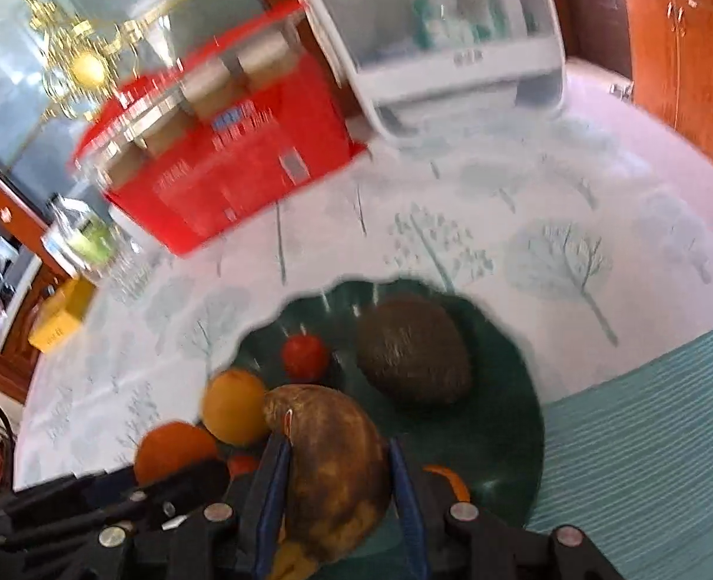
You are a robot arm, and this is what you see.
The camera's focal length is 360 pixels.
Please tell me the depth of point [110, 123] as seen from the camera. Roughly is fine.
31 cm
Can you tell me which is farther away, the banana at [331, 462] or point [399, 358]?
Point [399, 358]
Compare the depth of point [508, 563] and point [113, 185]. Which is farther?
Point [113, 185]
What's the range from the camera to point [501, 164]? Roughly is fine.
34 cm
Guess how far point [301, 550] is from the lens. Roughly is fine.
8 cm
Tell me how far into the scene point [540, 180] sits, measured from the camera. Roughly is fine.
31 cm
